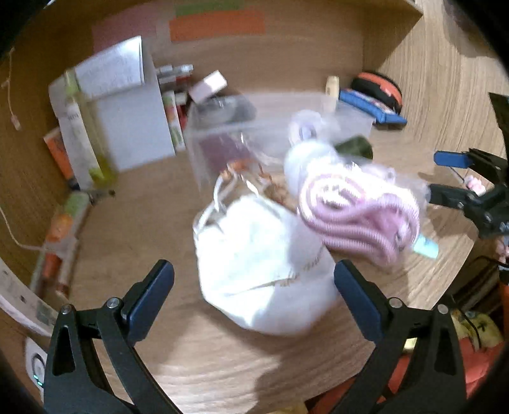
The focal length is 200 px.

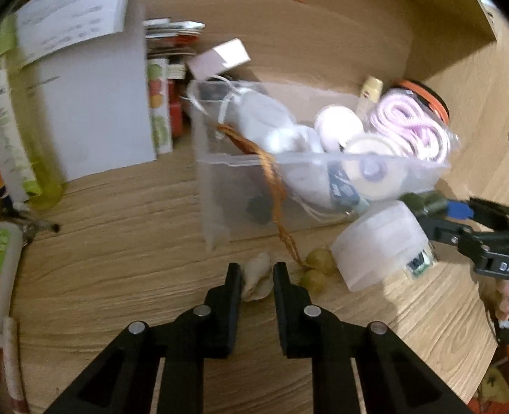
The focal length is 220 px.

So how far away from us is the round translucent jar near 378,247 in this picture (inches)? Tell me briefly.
The depth is 4.6 in.
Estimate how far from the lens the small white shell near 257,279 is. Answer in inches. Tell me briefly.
4.7 in or so.
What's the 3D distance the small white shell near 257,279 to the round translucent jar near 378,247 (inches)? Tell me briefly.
The distance is about 3.0 in.
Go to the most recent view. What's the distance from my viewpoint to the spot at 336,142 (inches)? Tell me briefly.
Roughly 9.3 in.
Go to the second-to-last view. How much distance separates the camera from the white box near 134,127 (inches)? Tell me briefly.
It's about 10.4 in away.
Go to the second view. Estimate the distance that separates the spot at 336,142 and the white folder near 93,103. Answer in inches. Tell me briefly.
It's about 10.5 in.
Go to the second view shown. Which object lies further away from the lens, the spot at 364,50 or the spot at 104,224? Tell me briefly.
That's the spot at 364,50.
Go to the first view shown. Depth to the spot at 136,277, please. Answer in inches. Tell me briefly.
6.0 in.
